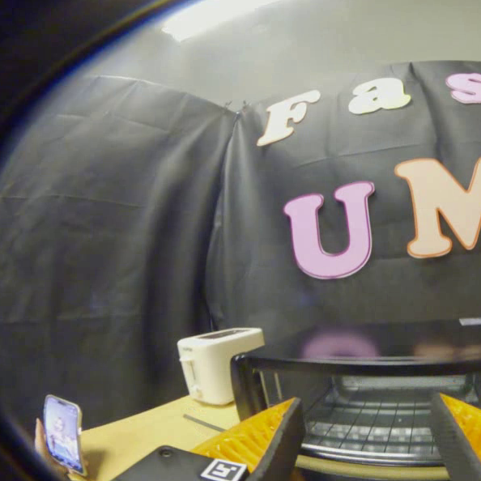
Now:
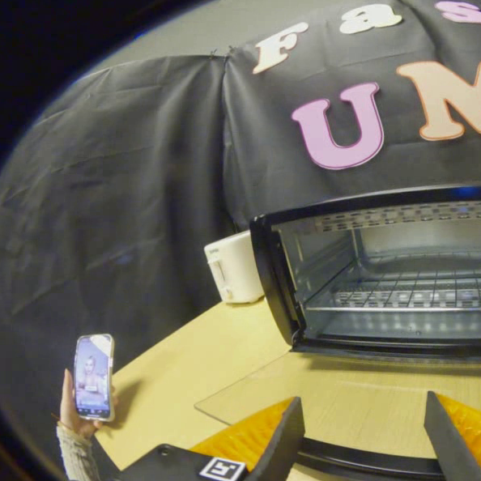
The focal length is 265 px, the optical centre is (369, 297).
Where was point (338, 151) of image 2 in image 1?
[324, 258]
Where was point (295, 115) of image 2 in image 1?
[288, 208]
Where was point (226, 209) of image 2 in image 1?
[204, 297]
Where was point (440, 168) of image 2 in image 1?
[422, 287]
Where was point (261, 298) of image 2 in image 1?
[231, 405]
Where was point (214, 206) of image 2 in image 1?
[194, 289]
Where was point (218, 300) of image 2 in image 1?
[185, 393]
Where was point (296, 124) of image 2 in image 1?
[287, 219]
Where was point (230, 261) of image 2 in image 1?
[203, 363]
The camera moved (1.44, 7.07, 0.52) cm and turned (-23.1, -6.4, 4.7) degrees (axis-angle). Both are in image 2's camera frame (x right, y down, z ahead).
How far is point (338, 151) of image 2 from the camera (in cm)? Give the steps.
Match in image 1: (324, 258)
Lens distortion: too large to triangulate
Depth by eye ≈ 66.5 cm
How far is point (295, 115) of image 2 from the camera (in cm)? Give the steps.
Match in image 1: (288, 208)
Lens distortion: too large to triangulate
Depth by eye ≈ 63.4 cm
